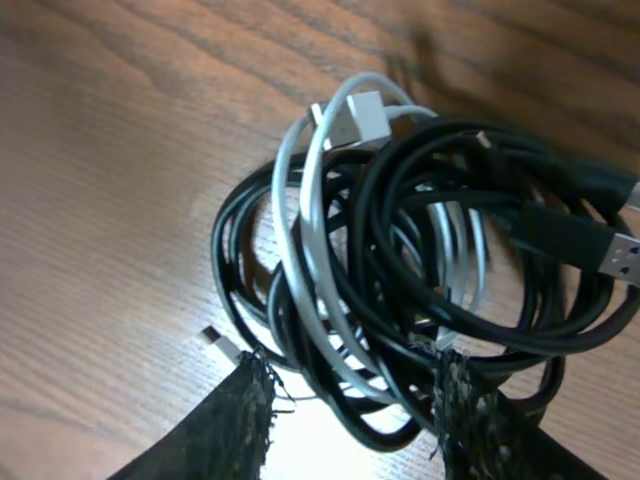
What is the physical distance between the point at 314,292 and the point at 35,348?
19.4 centimetres

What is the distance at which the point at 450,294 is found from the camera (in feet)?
0.49

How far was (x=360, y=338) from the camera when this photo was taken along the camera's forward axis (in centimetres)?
12.1

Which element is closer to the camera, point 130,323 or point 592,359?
point 592,359

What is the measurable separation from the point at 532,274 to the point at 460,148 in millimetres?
50

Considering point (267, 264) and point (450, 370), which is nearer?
point (450, 370)

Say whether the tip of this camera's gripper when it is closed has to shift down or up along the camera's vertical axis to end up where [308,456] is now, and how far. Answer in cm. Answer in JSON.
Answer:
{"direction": "down", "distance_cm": 6.8}

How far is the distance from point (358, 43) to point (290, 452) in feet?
0.60

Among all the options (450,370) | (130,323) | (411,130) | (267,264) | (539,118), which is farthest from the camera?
(130,323)

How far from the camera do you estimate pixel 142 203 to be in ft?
0.64

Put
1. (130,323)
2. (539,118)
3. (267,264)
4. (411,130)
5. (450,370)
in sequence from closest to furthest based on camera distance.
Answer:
(450,370), (411,130), (539,118), (267,264), (130,323)

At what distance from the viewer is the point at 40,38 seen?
0.19 metres

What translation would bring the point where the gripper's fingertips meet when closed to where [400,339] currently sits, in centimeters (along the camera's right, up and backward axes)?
(1.6, 0.8, -1.7)

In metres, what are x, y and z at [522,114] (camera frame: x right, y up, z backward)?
(0.070, 0.044, -0.146)

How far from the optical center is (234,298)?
0.18m

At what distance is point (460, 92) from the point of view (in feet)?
0.49

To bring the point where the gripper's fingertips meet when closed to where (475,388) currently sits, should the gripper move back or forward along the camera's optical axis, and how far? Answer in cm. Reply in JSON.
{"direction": "back", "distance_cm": 2.3}

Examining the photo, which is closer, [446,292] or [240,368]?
[240,368]

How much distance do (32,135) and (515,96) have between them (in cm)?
20.3

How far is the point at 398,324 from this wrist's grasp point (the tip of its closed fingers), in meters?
0.03

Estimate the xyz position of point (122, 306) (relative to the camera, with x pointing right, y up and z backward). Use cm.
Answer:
(-9.4, -3.1, -21.1)

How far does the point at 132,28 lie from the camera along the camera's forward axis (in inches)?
6.88

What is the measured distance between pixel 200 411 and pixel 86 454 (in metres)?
0.22

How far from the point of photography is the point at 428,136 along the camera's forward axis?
125mm

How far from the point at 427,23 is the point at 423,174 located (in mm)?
57

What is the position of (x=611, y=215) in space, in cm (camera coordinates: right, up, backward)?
(9.0, 0.8, -12.8)

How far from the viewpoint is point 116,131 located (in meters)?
0.19
